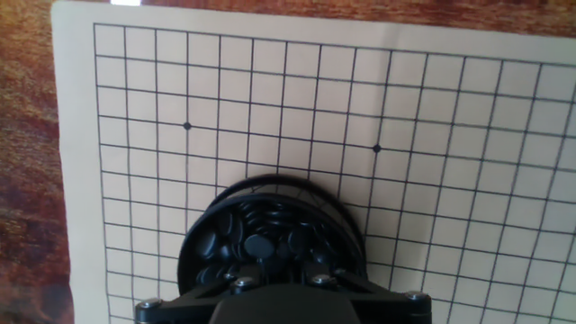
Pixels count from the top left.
Estimate the distance between the camera and pixel (453, 36). (Unit: m) Leave out the unit.
=> 0.26
Range to pixel (550, 120)? (Unit: m) Leave out the unit.
=> 0.27
How do pixel (31, 304) and pixel (27, 31) compare, which is closer to the camera?
=> pixel (27, 31)
